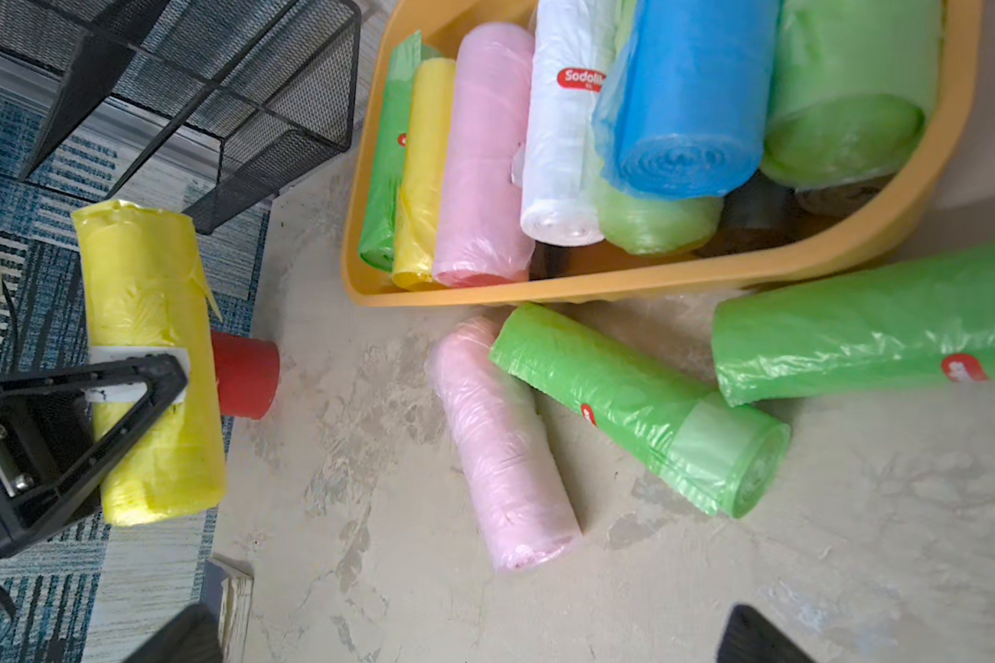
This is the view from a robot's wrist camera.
### Plotting raw top-origin pixel (x, y) centers on a standard y-up chart, which point sits nearer the chart's bottom, the pink roll located at <520, 502> or the blue roll located at <699, 55>?
The blue roll

### In standard image coordinates, where y grows downward, which of the pink roll located at <520, 502> or the blue roll located at <699, 55> has the smaller y value?
The blue roll

### After releasing the blue roll located at <699, 55>, which way in the camera image should the wrist move to get to the pink roll located at <520, 502>, right or left?
Left

### First claim: the pink roll located at <520, 502> is not nearer the camera than the blue roll located at <699, 55>. Second claim: the blue roll located at <699, 55> is not nearer the camera than the pink roll located at <520, 502>. Which is accurate, the second claim or the first claim?
The first claim

### Pulled directly away from the camera, would the blue roll located at <699, 55> lead the way ahead of the pink roll located at <520, 502>?
No

### Which side of the frame, right or left, would you cut away to lose the blue roll located at <699, 55> while keeping the pink roll located at <520, 502>?
Right

